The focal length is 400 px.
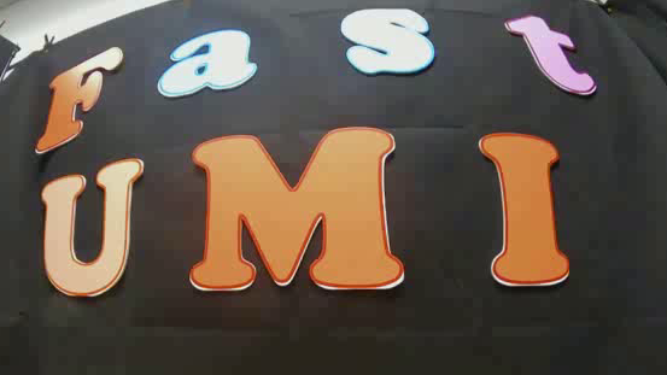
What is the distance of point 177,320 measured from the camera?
1.958 feet

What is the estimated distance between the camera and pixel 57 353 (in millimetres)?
585

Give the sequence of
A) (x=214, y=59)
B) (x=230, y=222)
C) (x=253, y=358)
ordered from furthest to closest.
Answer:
1. (x=214, y=59)
2. (x=230, y=222)
3. (x=253, y=358)

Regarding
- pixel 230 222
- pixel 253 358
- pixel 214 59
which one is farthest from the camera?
pixel 214 59

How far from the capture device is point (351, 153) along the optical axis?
66.1 centimetres

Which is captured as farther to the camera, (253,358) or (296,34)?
(296,34)

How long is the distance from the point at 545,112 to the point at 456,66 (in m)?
0.201

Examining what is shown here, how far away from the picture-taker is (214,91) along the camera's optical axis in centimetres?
75.6

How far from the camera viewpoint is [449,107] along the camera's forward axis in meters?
0.693

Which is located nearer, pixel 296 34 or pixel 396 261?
pixel 396 261

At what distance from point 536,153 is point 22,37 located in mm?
1610

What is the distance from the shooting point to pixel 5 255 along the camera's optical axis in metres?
0.646

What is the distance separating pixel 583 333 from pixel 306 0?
0.974 metres

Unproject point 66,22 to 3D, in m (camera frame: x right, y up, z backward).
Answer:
(-0.834, 0.740, -0.991)

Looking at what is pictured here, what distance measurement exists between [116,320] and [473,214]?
0.683 m

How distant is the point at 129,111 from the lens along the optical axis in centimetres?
77.1

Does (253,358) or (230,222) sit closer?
(253,358)

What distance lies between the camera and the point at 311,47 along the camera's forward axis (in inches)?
30.62

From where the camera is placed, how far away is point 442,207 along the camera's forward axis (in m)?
0.620

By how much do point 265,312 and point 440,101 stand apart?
53.5 centimetres

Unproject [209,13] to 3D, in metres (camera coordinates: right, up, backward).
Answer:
(-0.281, 0.532, -0.873)

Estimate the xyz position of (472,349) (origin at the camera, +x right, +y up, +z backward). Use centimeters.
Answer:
(23.5, -27.5, -54.4)

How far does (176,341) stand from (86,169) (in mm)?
481
